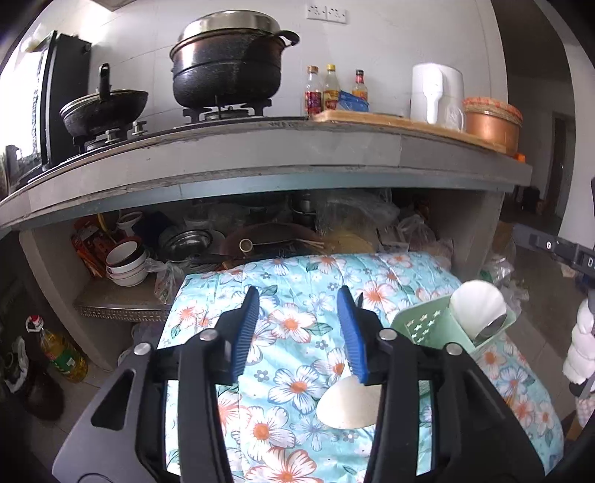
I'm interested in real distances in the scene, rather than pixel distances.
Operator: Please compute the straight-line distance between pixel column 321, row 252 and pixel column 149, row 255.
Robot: 55.1 centimetres
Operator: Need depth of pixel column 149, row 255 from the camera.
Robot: 63.3 centimetres
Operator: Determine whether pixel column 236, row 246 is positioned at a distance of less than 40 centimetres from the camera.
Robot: No
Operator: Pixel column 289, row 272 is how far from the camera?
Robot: 40.9 centimetres
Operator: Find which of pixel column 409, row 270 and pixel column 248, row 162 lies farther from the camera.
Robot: Pixel column 409, row 270
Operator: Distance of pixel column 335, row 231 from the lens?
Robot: 64.9 centimetres
